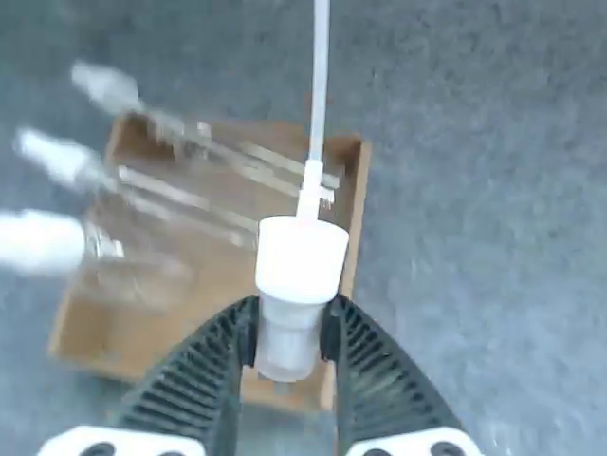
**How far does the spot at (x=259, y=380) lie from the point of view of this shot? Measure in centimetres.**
25.6 cm

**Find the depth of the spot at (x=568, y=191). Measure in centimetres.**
27.7 cm

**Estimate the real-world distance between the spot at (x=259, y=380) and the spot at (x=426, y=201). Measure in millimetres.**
153 mm

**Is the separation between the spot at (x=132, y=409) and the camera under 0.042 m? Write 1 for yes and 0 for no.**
0

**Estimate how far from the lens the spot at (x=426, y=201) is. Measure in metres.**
0.280 m

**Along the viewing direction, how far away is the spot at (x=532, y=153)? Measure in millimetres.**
285 mm

